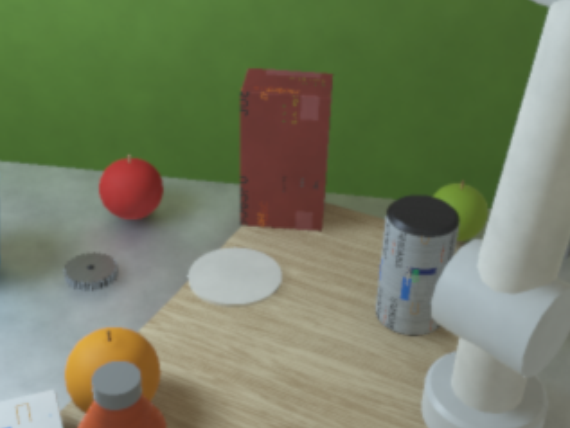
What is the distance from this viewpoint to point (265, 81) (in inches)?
35.06

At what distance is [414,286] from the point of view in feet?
2.540

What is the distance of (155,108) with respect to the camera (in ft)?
4.271

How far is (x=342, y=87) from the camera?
124.1cm

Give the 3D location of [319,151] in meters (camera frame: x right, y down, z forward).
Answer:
(0.036, -0.065, 0.898)

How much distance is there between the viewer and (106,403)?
1.748ft

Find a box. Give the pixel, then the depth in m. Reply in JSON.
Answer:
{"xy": [285, 148], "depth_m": 0.899}

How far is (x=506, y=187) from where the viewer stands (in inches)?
23.88

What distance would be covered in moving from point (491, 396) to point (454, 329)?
0.065 meters

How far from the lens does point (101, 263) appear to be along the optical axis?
0.880 m

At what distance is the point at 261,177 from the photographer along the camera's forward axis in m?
0.921

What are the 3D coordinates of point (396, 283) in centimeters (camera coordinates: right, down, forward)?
(10.2, 6.3, 78.1)

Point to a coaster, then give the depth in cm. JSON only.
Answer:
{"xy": [234, 277], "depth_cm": 87.2}
